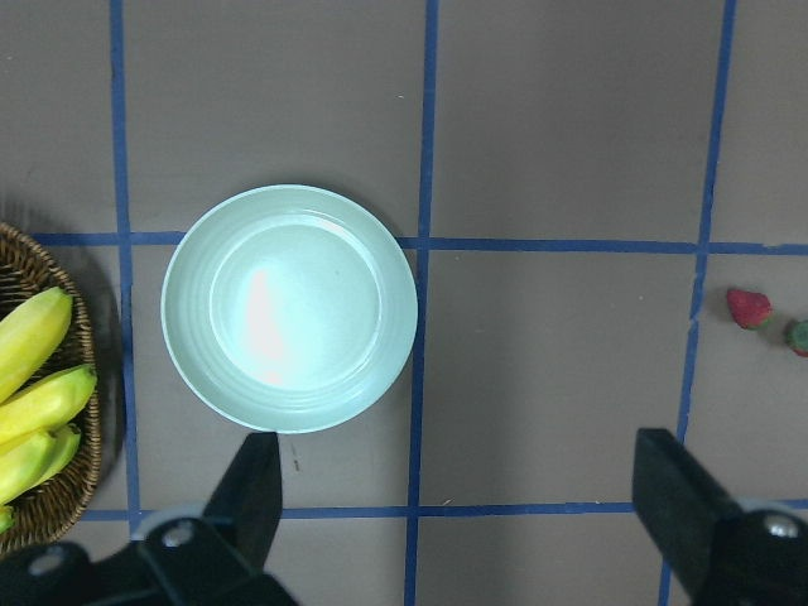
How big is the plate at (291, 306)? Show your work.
Actual span ≈ 20.0 cm
Edge pixels: (162, 320), (415, 297)
Span in the image = √((415 − 162)² + (320 − 297)²) = 254 px
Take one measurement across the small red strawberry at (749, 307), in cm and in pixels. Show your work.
Actual span ≈ 3.1 cm
Edge pixels: (749, 292), (749, 328)
Span in the image = 328 − 292 = 36 px
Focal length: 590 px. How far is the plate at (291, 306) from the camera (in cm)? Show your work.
Depth = focal length × actual span ÷ span in the image = 590 × 20.0 ÷ 254 = 46.5 cm
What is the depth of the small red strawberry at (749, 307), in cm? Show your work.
Depth = focal length × actual span ÷ span in the image = 590 × 3.1 ÷ 36 = 50.8 cm
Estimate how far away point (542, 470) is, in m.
0.531
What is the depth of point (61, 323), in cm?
42.3
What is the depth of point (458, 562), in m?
0.536
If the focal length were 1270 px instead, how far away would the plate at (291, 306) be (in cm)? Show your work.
Depth = focal length × actual span ÷ span in the image = 1270 × 20.0 ÷ 254 = 100.0 cm
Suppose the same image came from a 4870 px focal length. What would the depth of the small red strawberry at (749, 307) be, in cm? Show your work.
Depth = focal length × actual span ÷ span in the image = 4870 × 3.1 ÷ 36 = 419.4 cm
